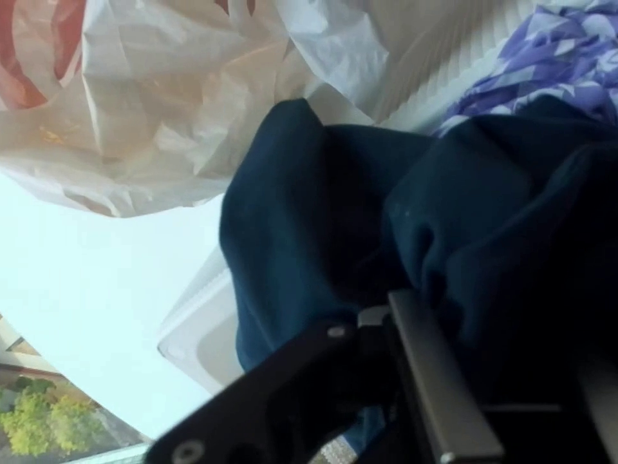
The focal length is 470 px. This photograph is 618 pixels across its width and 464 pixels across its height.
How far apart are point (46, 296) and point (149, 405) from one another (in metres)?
0.223

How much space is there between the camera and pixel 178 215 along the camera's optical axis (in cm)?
49.5

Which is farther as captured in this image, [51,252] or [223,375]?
[51,252]

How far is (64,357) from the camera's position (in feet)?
2.391

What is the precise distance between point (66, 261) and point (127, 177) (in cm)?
37.2

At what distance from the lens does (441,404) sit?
8.3 cm

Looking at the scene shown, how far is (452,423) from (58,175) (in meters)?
0.268

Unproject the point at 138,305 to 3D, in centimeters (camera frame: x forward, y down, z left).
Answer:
(60.3, 9.1, 21.0)

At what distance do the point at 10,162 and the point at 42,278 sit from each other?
0.402 meters

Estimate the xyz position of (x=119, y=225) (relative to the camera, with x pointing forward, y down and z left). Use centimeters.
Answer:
(53.1, -0.7, 20.4)

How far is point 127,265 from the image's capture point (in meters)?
0.567

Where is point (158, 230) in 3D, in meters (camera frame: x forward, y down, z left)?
(0.517, -0.002, 0.158)

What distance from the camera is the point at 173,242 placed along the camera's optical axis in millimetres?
522

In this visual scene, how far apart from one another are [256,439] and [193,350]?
0.979 ft

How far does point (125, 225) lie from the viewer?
0.528 m

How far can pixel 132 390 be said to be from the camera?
2.389 feet

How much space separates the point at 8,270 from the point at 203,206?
333 mm

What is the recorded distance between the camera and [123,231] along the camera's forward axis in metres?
0.535

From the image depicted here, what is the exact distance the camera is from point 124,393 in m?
0.740
